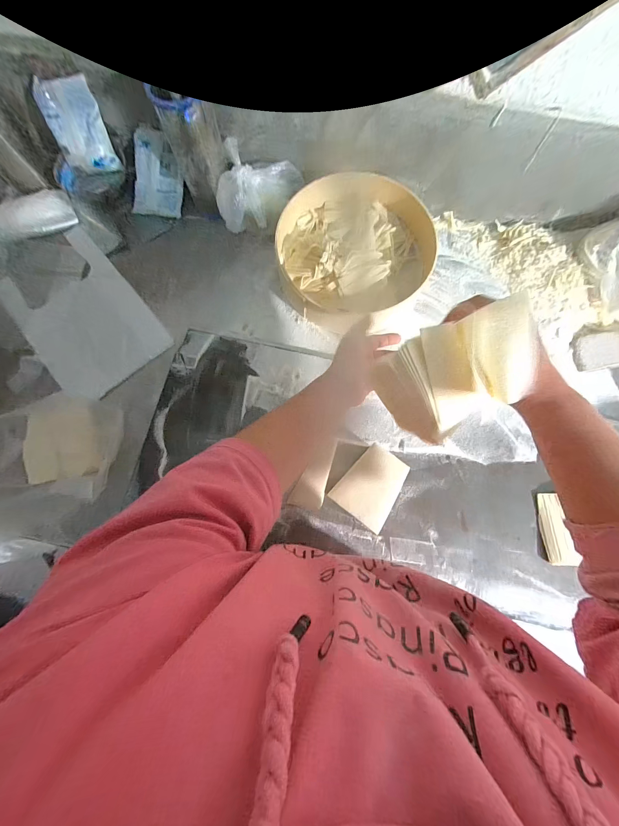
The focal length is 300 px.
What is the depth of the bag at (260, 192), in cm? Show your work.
Opposite edges: (233, 137), (233, 233)
Physical span ≈ 18.4 cm
Apparent span = 233 - 137 = 96 px
Depth = focal length · physical span / apparent span = 300 · 18.4 / 96 = 57.5 cm
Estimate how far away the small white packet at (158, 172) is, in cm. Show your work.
Opposite edges: (159, 130), (159, 217)
Physical span ≈ 17.7 cm
Apparent span = 217 - 130 = 87 px
Depth = focal length · physical span / apparent span = 300 · 17.7 / 87 = 61.0 cm
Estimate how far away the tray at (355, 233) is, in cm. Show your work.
Opposite edges: (274, 242), (437, 242)
Physical span ≈ 30.7 cm
Apparent span = 437 - 274 = 163 px
Depth = focal length · physical span / apparent span = 300 · 30.7 / 163 = 56.5 cm
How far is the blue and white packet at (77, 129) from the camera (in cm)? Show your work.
Opposite edges: (35, 76), (121, 170)
Physical span ≈ 23.5 cm
Apparent span = √((121 - 35)² + (170 - 76)²) = 127 px
Depth = focal length · physical span / apparent span = 300 · 23.5 / 127 = 55.5 cm
